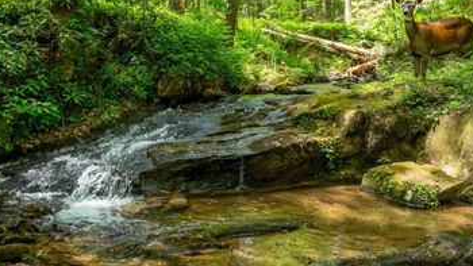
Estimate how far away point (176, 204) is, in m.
6.07
